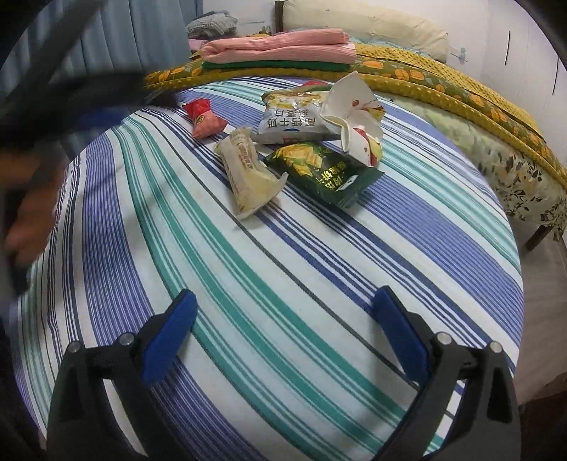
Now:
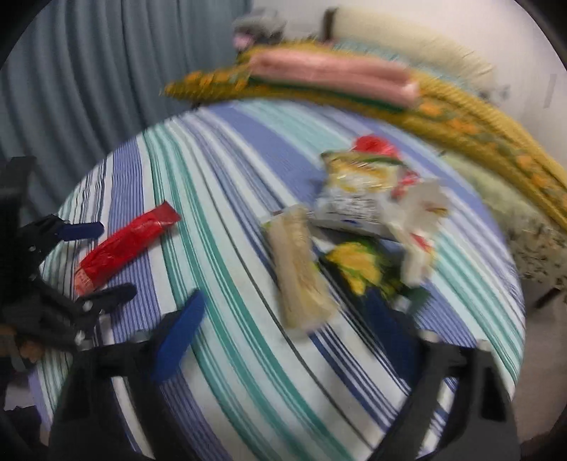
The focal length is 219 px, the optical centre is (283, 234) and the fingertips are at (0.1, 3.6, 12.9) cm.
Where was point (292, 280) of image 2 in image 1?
[238, 170]
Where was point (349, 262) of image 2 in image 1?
[293, 154]
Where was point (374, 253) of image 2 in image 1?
[315, 146]
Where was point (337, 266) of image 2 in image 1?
[282, 159]
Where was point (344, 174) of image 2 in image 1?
[280, 98]
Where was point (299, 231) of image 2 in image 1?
[243, 138]
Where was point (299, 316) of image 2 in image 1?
[246, 196]
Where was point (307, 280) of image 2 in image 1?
[250, 164]
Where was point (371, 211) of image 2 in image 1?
[306, 117]
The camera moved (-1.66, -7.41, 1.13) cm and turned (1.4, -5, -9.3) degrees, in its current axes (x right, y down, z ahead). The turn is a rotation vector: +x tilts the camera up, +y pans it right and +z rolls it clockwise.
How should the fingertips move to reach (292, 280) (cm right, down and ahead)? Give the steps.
Same point in image 1: (238, 170)
Lens distortion: small
With the camera's turn undone = (238, 170) rotated by (-1.4, 5, 9.3) degrees = (268, 172)
Parallax in y = 172 - 280 = -108 px
Pixels from centre = 172 - 234 = -62 px
Depth = (focal length * move down - pixels from centre * move ahead) / parallax = (219 * (-7.41) - (-62) * 1.13) / (-108) = (-1622.79 - (-70.06)) / (-108) = -1552.73 / (-108) = 14.4 cm
Right of the camera = (x - centre x) * depth / focal length = (292 - 283) * 14.4 / 219 = 0.6 cm
Down from the camera = (y - centre y) * depth / focal length = (280 - 234) * 14.4 / 219 = 3.0 cm
Offset = (right, down, depth) - fingertips = (0.6, 3.0, 14.4) - (0.1, 3.6, 12.9) = (0.5, -0.6, 1.5) cm
Between the fingers? no
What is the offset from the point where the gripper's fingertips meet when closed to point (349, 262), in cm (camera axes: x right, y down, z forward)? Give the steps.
Same point in image 1: (293, 154)
Lens distortion: small
With the camera's turn undone = (293, 154) rotated by (-1.4, 5, 9.3) degrees = (324, 163)
Parallax in y = 163 - 262 = -99 px
Pixels from centre = 163 - 234 = -71 px
Depth = (focal length * move down - pixels from centre * move ahead) / parallax = (219 * (-7.41) - (-71) * 1.13) / (-99) = (-1622.79 - (-80.23)) / (-99) = -1542.56 / (-99) = 15.6 cm
Right of the camera ≈ 4.9 cm
Down from the camera ≈ 2.0 cm
Offset = (right, down, depth) - fingertips = (4.9, 2.0, 15.6) - (0.1, 3.6, 12.9) = (4.8, -1.6, 2.7) cm
Between the fingers? no
